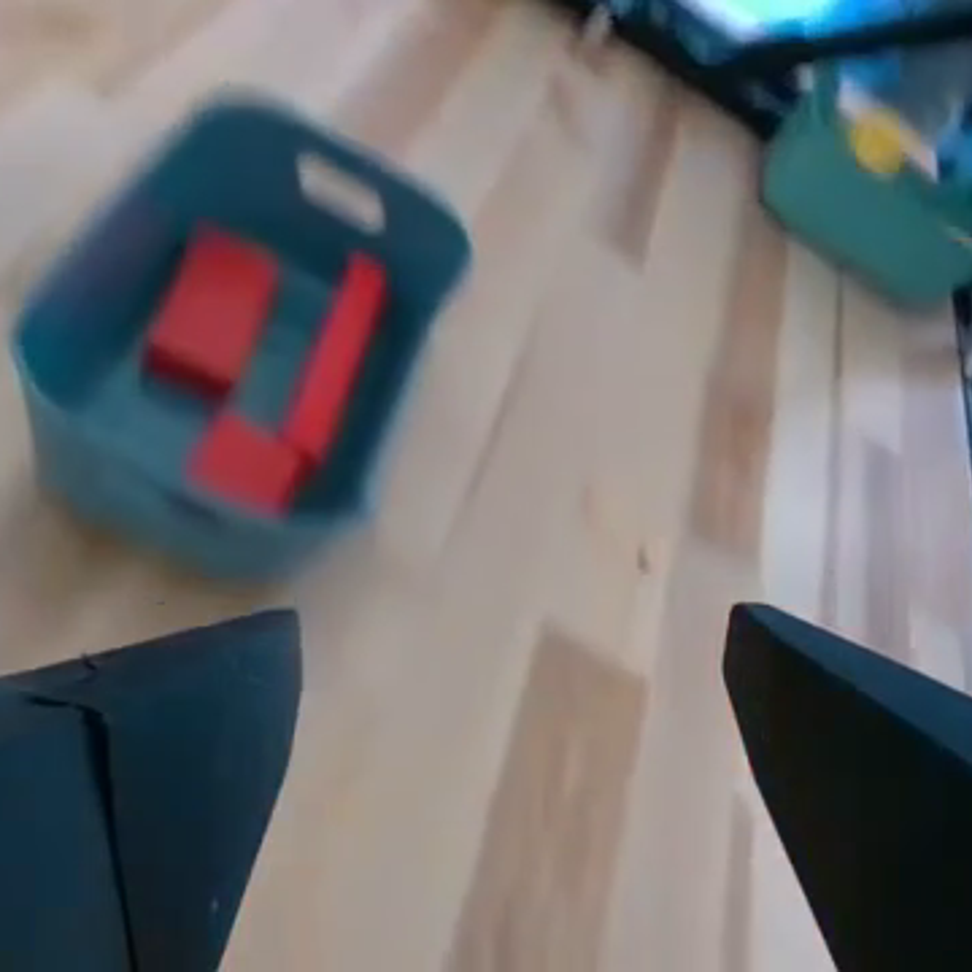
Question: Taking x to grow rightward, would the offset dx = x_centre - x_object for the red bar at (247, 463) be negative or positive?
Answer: Positive.

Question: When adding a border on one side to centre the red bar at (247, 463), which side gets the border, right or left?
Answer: Left.

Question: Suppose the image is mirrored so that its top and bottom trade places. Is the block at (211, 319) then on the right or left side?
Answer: Left.

